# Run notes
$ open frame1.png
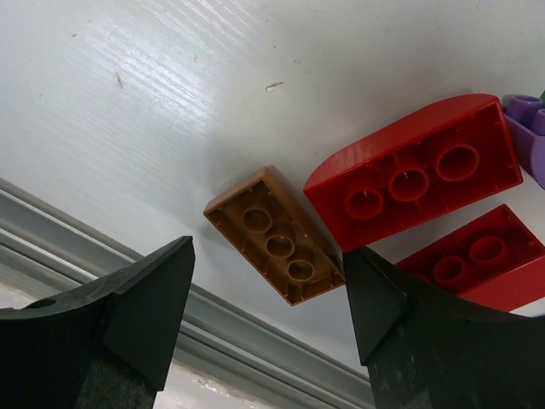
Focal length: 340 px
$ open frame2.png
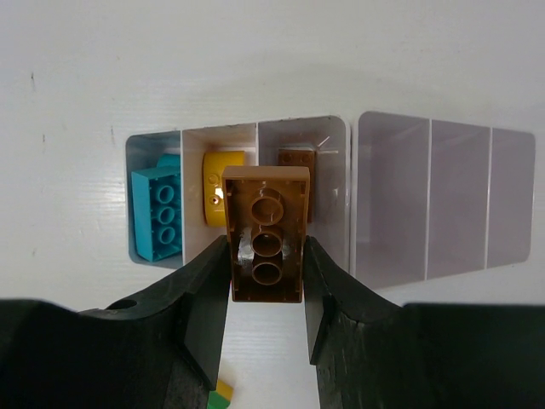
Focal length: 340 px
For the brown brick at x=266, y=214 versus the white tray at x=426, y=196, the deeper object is the white tray.
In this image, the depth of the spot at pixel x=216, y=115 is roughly 301 millimetres.
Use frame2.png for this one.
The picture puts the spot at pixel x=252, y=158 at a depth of 274 millimetres.
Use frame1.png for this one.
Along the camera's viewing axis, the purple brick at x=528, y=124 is 101 millimetres out.
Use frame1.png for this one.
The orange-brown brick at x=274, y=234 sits 139 millimetres from the camera.
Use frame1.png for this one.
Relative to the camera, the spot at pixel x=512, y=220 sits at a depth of 127 millimetres.
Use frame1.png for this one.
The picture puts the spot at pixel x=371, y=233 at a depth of 120 millimetres.
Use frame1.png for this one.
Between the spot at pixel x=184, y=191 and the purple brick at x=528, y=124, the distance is 127 millimetres.
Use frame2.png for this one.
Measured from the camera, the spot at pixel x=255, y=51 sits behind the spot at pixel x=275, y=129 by 93 millimetres.
